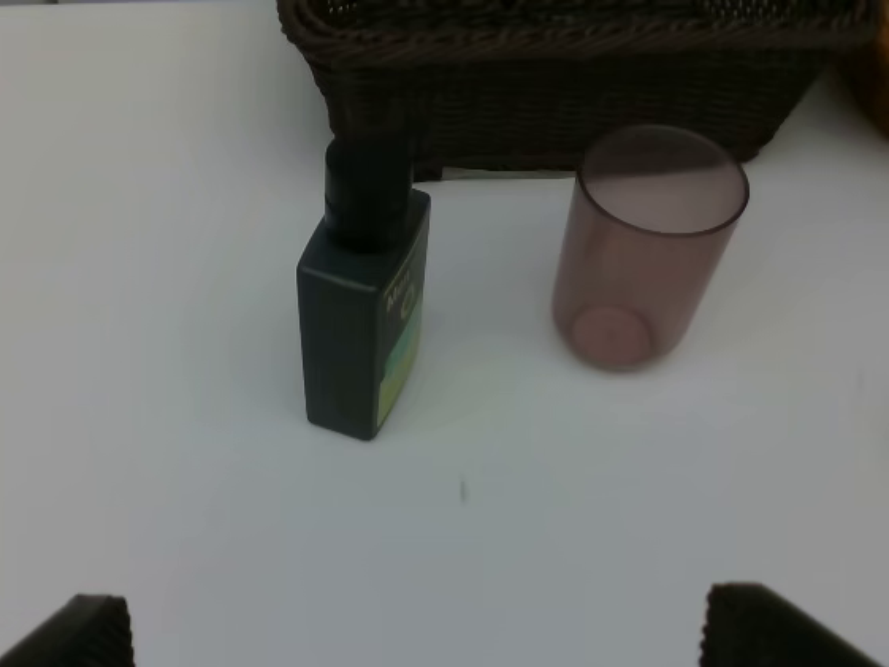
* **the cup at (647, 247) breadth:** 6 centimetres
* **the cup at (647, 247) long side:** 11 centimetres
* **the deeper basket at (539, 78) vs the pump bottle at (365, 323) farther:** the deeper basket
